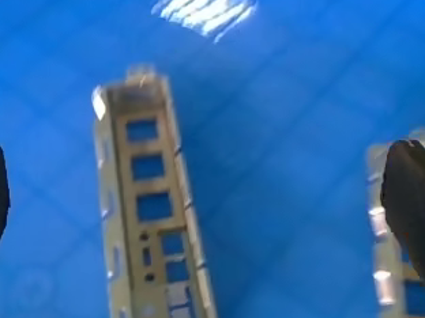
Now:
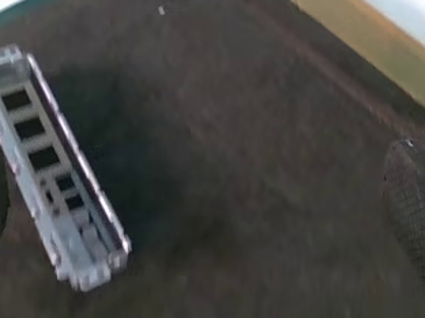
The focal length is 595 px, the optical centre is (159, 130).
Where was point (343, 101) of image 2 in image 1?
out of view
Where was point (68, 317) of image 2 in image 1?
out of view
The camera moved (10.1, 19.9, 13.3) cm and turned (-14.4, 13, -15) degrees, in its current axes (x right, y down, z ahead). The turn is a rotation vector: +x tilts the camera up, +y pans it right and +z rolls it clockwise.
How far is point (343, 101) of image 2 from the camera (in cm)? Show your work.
In image 1: out of view, so can't triangulate
Estimated depth ≈ 36.3 cm
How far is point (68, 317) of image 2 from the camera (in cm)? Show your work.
In image 1: out of view, so can't triangulate
Estimated depth ≈ 26.9 cm
